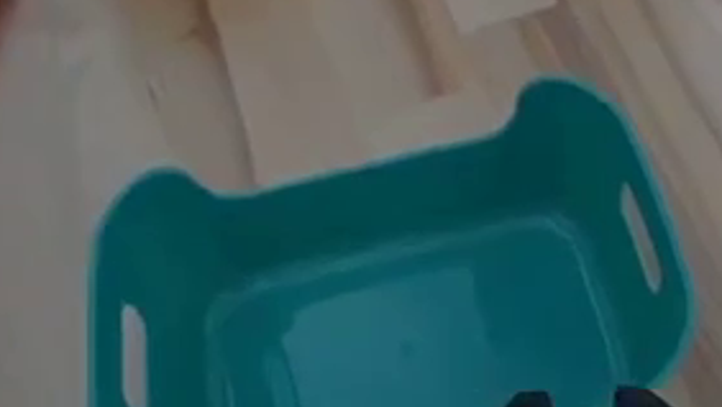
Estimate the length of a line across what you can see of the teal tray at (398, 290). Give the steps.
Real span: about 15.5 cm
Edges: (91, 377), (674, 240)
Apparent span = sqrt((674 - 91)^2 + (377 - 240)^2) = 599 px
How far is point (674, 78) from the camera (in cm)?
31.3
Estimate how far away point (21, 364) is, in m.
0.284
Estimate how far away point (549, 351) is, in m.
0.264
